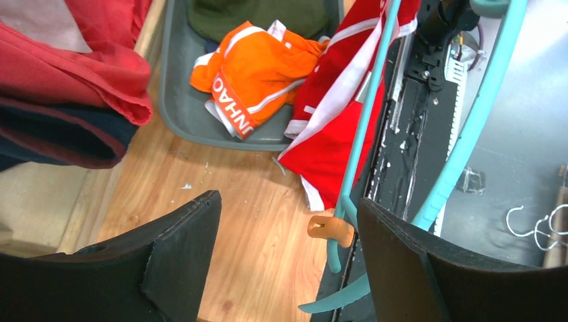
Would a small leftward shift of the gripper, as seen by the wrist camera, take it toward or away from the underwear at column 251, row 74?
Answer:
toward
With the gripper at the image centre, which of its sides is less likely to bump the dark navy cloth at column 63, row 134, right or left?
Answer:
right
